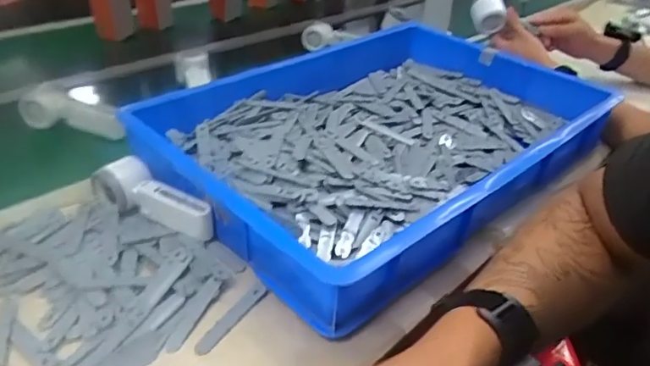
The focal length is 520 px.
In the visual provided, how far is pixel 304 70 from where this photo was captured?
0.84 meters

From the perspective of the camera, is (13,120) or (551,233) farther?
(13,120)

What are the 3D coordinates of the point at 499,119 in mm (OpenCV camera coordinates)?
(278, -102, 835)

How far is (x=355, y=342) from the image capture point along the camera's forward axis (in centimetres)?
48.4

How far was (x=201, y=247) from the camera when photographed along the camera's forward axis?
56.1cm

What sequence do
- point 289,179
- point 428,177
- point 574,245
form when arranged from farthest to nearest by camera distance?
point 428,177
point 289,179
point 574,245

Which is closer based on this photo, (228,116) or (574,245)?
(574,245)

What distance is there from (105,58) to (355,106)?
74.2 centimetres

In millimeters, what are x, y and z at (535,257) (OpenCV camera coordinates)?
(149, 52, 372)

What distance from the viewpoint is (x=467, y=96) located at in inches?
34.96

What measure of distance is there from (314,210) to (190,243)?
139 millimetres

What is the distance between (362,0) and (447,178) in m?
1.37

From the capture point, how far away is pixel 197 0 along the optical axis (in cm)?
143.7

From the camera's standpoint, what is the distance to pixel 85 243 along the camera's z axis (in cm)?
57.2

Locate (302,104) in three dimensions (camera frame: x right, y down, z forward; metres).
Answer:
(-0.033, -0.116, 0.780)

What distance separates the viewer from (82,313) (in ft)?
1.60

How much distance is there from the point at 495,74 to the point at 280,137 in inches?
17.33

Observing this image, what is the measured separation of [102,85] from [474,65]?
69.0 cm

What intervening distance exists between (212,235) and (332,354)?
0.20 metres

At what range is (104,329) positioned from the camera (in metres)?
0.47

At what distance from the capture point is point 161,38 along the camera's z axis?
1.27 m

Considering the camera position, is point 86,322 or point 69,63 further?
point 69,63

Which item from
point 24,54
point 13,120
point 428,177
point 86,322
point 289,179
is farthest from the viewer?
point 24,54
